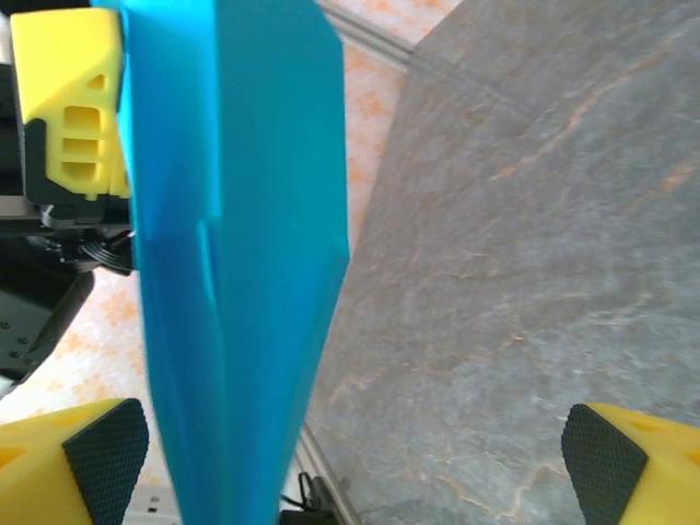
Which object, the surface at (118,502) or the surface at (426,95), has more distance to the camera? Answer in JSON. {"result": "surface at (426,95)"}
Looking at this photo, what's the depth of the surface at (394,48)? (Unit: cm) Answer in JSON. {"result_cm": 82.2}
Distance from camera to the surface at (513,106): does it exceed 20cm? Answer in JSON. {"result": true}
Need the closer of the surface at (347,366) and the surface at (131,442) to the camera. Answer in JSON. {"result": "surface at (131,442)"}
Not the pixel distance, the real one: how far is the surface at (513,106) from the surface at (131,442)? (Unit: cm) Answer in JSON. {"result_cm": 44.0}
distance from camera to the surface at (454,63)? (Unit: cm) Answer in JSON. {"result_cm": 59.6}
